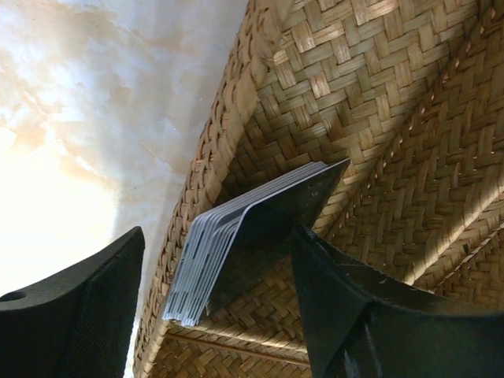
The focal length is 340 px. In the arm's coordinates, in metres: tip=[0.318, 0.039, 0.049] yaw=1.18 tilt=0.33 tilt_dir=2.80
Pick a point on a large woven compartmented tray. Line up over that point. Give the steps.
Large woven compartmented tray: pixel (398, 84)
Spot straight below the gripper: (219, 233)
Error right in the image: about 0.076 m
Error up in the image: about 0.057 m
Image right, in the arm's axes = (cos(yaw), sin(yaw)) = (cos(1.18), sin(1.18)) = (0.381, 0.925)
Image up, in the arm's axes = (-sin(yaw), cos(yaw)) = (-0.925, 0.381)
Move = error right * image right + error up * image up = 0.076 * (0.381, 0.925) + 0.057 * (-0.925, 0.381) = (-0.024, 0.092) m
New position = tip + move = (0.318, 0.039) + (-0.024, 0.092) = (0.294, 0.131) m
Length of the move = sqrt((-0.024)^2 + 0.092^2) = 0.095 m
Lined up before moving (within 0.02 m)? 0.095 >= 0.02, so no
